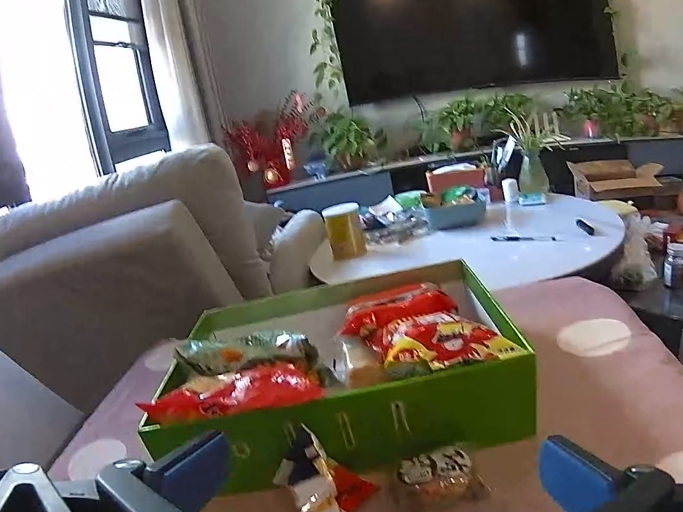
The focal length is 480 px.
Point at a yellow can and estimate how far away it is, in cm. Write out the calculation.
Position in the image: (345, 234)
Endpoints: (339, 205), (352, 257)
Apparent size = sqrt((352 - 339)^2 + (257 - 205)^2) = 54 px
Actual size: about 12.2 cm
Distance from the camera = focal length * actual size / apparent size = 480 * 12.2 / 54 = 108.4 cm
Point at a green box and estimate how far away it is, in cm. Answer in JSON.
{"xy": [483, 404], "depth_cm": 29.3}
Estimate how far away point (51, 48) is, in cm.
128.0
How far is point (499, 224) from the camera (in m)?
1.093
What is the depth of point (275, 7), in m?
2.098
